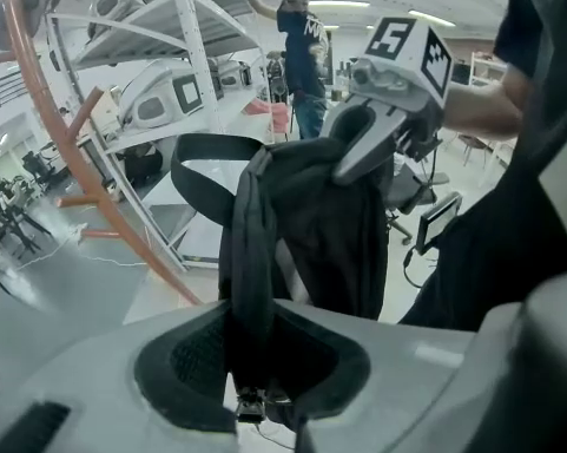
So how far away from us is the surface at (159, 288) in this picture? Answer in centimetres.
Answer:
Approximately 97.4 centimetres.
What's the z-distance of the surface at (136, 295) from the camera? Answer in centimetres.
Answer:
Approximately 82.3 centimetres.
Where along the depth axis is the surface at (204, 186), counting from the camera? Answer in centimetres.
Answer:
Approximately 11.8 centimetres.
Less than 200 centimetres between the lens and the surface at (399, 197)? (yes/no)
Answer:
Yes.
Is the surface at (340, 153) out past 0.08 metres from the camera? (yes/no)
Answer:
Yes.
